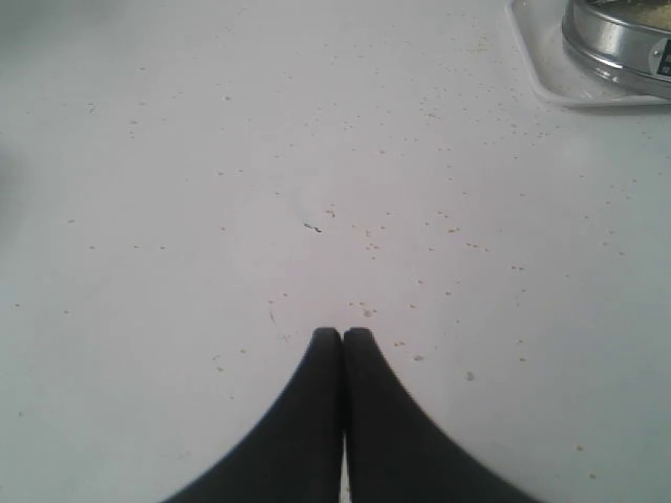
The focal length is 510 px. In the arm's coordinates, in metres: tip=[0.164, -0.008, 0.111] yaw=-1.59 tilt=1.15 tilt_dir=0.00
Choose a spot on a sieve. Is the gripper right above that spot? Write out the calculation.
Sieve: at (619, 47)
Where the gripper would land: below the picture
Error right in the picture: about 0.198 m
Error up in the picture: about 0.290 m
Picture right, in the arm's axes = (cos(yaw), sin(yaw)) = (cos(-1.59), sin(-1.59)) = (-0.019, -1.000)
Picture up, in the arm's axes = (-sin(yaw), cos(yaw)) = (1.000, -0.019)
Move = error right * picture right + error up * picture up = 0.198 * (-0.019, -1.000) + 0.290 * (1.000, -0.019) = (0.286, -0.204) m
New position = tip + move = (0.164, -0.008) + (0.286, -0.204) = (0.450, -0.212) m
Length of the move = sqrt(0.286^2 + (-0.204)^2) = 0.351 m
Lined up (within 0.02 m)? 0.351 >= 0.02, so no
